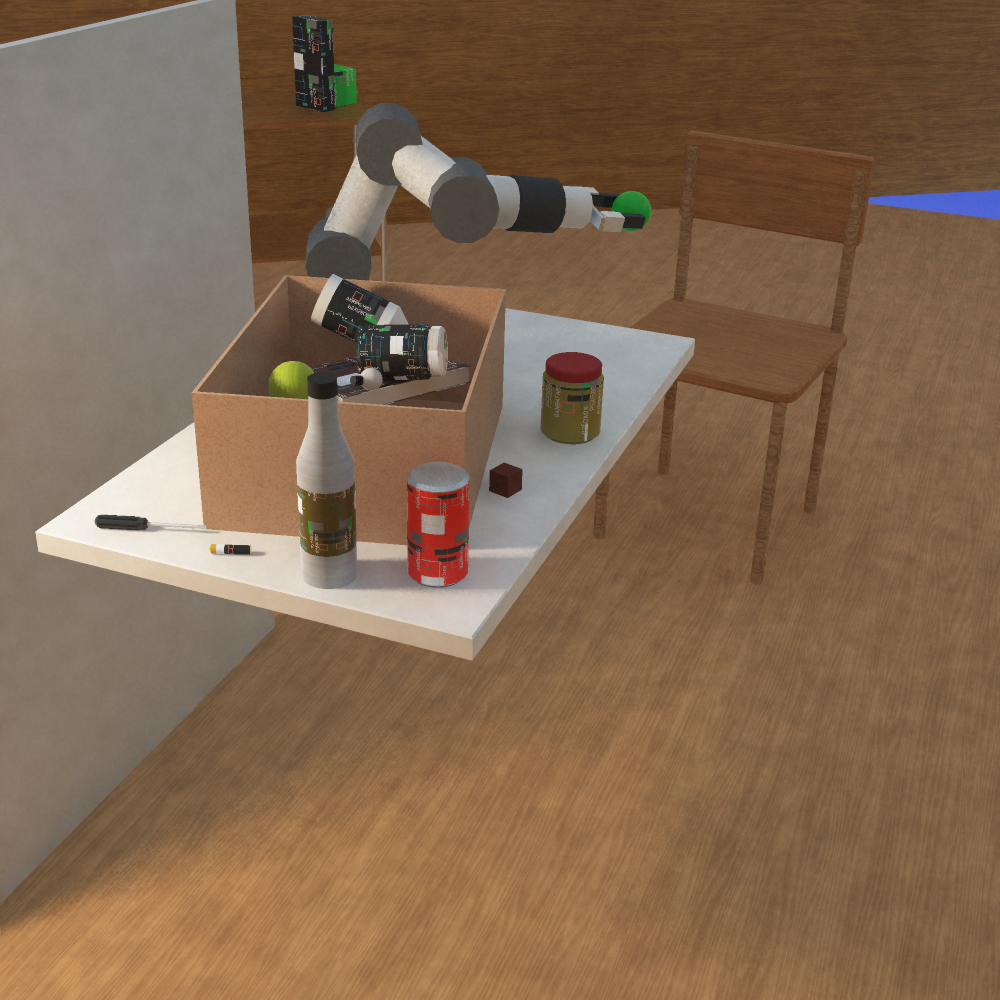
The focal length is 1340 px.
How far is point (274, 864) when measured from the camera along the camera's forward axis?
2137 millimetres

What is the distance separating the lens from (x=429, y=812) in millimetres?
2254

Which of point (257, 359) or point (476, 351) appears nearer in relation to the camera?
point (257, 359)

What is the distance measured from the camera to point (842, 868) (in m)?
2.16

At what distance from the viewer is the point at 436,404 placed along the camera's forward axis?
6.088 feet

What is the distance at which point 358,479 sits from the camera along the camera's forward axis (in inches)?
58.51

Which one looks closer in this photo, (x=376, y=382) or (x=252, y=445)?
(x=252, y=445)

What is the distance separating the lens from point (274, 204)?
5.05 meters

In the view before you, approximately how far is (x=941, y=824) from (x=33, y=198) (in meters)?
1.73

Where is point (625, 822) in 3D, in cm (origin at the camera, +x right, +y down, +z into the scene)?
(21.0, 53.9, 224.5)

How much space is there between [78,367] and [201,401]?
1.947 feet

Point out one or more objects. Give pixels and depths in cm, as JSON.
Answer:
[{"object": "block", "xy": [505, 480], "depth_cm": 161.6}, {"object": "can", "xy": [438, 524], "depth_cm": 140.0}]

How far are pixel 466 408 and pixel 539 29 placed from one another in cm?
395.4

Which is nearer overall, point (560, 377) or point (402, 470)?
point (402, 470)

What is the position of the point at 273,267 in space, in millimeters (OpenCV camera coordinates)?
(-797, -818, 4725)

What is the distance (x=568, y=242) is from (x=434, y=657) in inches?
108.90

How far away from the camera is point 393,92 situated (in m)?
4.98

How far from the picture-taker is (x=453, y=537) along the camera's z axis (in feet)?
4.64
